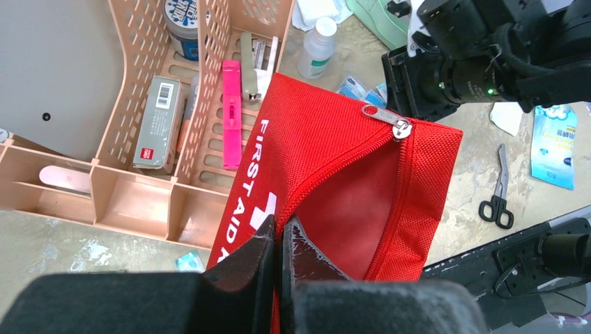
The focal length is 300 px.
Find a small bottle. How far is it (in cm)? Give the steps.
Location: (318, 40)
Edges: (303, 44), (333, 51)
Span in pixels = sqrt((333 - 303)**2 + (51 - 44)**2) = 31 px
Physical span ~ 4.3 cm
Depth = focal length * physical span / span in pixels = 300 * 4.3 / 31 = 41.6 cm
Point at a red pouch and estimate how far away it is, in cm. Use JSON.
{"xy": [327, 170], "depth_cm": 13.6}
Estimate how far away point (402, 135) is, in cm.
14.9
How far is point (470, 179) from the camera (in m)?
0.492
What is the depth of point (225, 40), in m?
0.417
